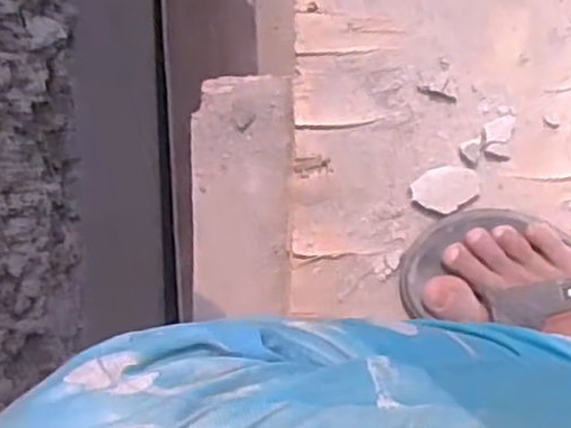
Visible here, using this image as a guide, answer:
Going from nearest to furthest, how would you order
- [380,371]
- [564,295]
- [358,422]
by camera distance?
1. [358,422]
2. [380,371]
3. [564,295]

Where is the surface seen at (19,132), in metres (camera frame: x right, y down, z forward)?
(-0.205, -0.063, 0.611)

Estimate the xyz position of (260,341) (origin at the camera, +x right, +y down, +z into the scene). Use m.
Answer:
(-0.009, 0.046, 0.281)

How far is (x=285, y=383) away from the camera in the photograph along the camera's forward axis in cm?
27.2

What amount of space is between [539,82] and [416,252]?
0.526 feet

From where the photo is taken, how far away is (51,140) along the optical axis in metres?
0.697

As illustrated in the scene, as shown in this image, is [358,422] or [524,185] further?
[524,185]

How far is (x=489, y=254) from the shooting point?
1.875 ft

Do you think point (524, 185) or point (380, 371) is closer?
point (380, 371)

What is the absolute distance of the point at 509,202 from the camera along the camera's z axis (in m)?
0.595

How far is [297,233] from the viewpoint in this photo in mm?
591

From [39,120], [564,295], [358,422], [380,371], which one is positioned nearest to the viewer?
[358,422]

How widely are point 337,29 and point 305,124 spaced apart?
0.239 ft

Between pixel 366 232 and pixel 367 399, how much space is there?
0.329 metres

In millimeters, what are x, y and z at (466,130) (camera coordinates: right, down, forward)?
(135, -62, 589)

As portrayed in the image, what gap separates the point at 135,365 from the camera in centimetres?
27.0

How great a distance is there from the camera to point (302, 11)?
1.883ft

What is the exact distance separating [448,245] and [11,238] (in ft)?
1.059

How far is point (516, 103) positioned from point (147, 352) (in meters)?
0.416

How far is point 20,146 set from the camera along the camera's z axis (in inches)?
24.12

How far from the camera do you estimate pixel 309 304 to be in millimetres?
589

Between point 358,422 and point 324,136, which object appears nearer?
point 358,422

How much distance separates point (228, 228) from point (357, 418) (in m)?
0.356
